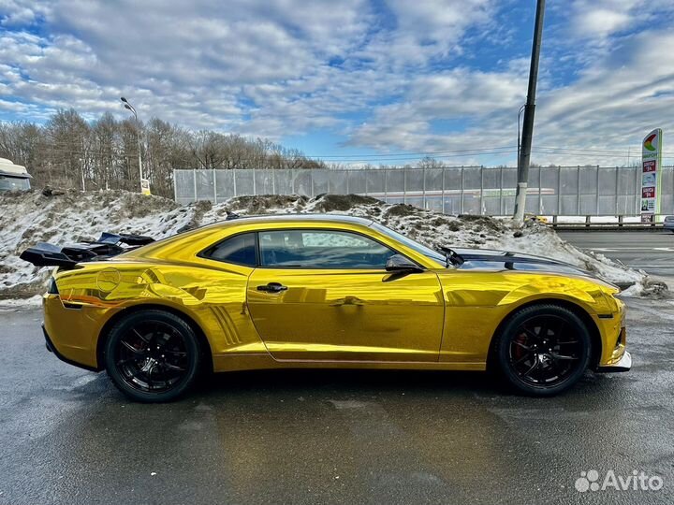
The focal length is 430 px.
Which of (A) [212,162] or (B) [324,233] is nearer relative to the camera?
(B) [324,233]

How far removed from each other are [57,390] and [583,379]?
4.57 m

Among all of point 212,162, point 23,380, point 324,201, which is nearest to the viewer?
point 23,380

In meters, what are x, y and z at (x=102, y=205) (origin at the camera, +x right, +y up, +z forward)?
(-6.31, 1.27, 11.68)

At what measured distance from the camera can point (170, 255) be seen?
3.55 m

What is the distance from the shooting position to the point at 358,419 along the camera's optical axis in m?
3.14

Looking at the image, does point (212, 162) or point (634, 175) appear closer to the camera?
point (634, 175)

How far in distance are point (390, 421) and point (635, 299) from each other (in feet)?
19.3

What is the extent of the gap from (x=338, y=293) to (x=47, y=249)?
2628 mm

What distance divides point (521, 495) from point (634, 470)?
76cm

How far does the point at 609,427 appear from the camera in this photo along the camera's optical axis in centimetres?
296

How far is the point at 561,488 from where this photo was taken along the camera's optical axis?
92.4 inches

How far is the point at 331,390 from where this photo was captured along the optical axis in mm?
3643

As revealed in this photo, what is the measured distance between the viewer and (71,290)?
343 centimetres

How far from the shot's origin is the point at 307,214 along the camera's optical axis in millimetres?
4191

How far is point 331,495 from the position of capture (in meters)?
2.32

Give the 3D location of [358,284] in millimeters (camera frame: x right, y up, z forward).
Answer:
(169, -248, 3340)

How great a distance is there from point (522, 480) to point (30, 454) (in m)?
3.03

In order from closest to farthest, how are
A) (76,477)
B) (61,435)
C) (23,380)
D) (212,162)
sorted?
(76,477) < (61,435) < (23,380) < (212,162)

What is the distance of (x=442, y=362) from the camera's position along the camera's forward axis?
3385 millimetres

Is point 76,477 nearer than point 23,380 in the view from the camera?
Yes

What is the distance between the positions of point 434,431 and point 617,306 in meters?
1.77

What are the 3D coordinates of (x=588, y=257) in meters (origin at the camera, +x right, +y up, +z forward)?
(5.22, -0.11, 9.02)
